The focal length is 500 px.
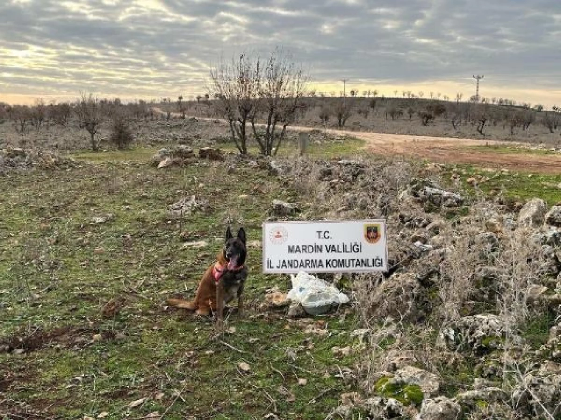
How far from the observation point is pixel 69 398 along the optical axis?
3869 millimetres

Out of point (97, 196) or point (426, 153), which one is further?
point (426, 153)

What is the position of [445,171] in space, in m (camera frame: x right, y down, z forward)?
(4.18, -0.99, 12.59)

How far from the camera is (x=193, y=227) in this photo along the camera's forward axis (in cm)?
898

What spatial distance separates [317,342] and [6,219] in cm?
808

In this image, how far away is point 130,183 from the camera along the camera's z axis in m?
13.5

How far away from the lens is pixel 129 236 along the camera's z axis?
336 inches

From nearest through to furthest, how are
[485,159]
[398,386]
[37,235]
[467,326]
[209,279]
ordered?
1. [398,386]
2. [467,326]
3. [209,279]
4. [37,235]
5. [485,159]

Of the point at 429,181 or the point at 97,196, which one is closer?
the point at 429,181

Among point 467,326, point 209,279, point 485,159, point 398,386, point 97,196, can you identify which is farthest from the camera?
point 485,159

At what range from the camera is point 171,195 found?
11781mm

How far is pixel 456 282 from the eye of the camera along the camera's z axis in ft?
15.2

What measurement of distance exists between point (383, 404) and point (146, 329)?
8.84ft

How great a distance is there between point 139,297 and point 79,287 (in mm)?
919

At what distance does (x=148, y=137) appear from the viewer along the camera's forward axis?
31328mm

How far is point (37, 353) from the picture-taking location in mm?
4590

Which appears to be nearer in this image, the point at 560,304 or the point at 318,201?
the point at 560,304

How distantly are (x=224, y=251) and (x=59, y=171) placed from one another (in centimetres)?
1353

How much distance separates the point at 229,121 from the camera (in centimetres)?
2061

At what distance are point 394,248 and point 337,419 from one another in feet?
8.87

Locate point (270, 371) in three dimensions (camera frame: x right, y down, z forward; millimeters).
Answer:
(-84, 1358, 4168)

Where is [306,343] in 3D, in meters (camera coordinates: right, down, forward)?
(0.24, 1.24, 4.61)

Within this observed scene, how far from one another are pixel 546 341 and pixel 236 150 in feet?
70.6
